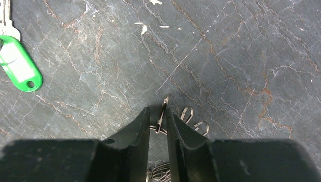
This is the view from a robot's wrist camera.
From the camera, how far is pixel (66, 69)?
14.1 cm
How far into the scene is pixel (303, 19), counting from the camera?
14.5 cm
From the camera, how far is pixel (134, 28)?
13.8 cm
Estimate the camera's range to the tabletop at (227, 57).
14.8 cm
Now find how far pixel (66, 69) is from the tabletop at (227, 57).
14.3 cm
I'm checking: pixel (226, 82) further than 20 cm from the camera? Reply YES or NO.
NO
